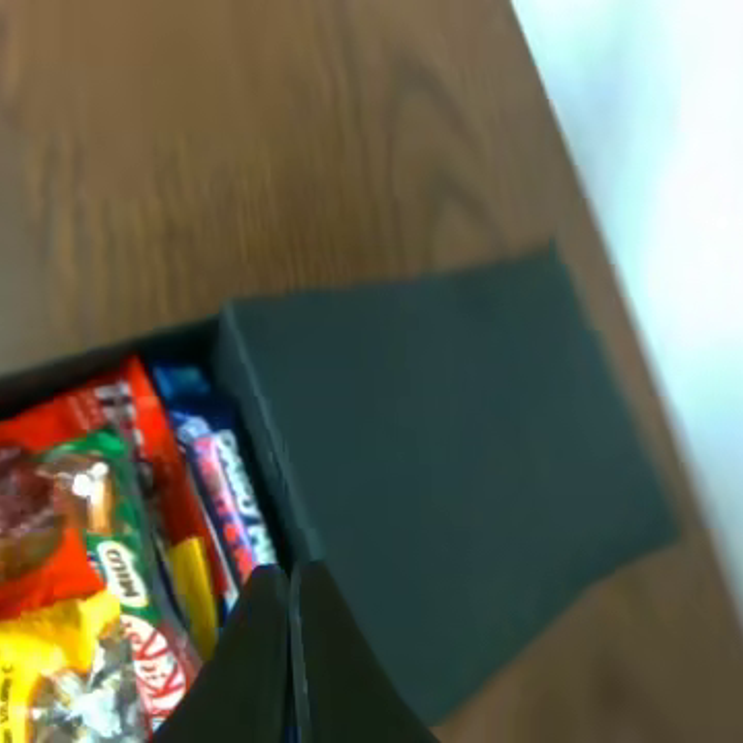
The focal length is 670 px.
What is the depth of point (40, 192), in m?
0.375
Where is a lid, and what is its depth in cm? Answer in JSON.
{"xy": [461, 477], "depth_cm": 36.5}
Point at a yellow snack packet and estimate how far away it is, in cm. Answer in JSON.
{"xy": [25, 680], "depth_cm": 26.0}
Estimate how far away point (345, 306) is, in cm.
35.2
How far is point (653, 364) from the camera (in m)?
0.441
